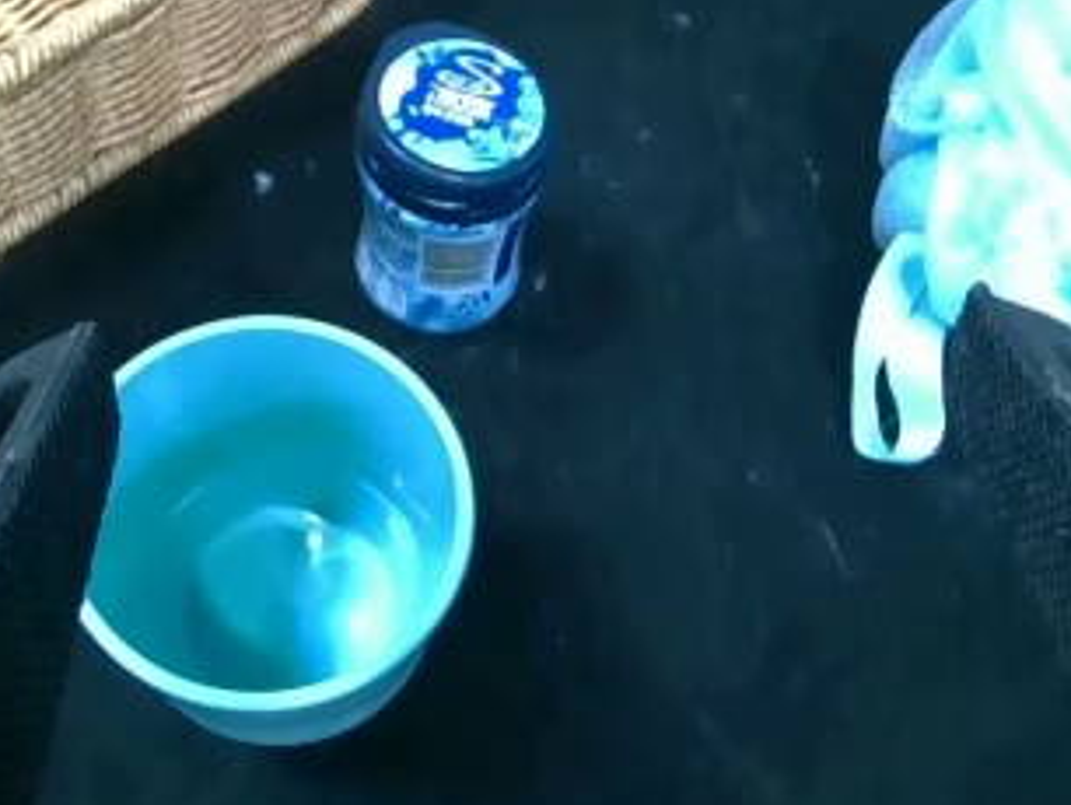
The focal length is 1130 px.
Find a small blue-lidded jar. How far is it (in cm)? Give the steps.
Location: (449, 148)
Endpoints: (365, 178), (544, 178)
Apparent size = 544 - 365 = 179 px
Real size ≈ 4.4 cm
Depth = focal length · real size / apparent size = 1130 · 4.4 / 179 = 27.8 cm
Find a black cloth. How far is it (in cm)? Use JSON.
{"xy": [722, 785], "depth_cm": 28.8}
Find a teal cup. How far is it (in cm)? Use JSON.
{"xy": [288, 533], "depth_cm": 30.0}
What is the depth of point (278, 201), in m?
0.351
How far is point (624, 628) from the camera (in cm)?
30.3
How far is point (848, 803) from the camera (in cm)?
28.9
